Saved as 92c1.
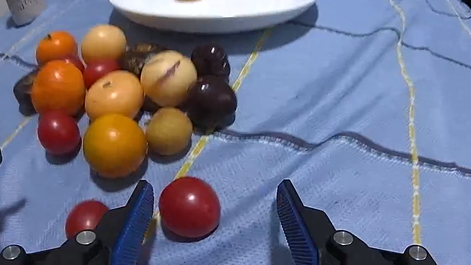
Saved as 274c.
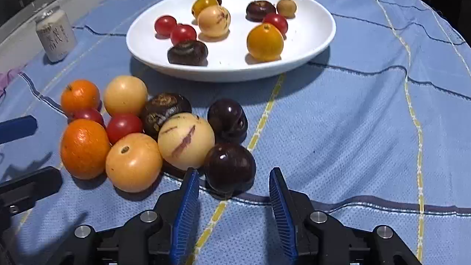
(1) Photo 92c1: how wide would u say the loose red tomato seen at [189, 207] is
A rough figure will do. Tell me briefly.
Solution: It's about 3 cm across.
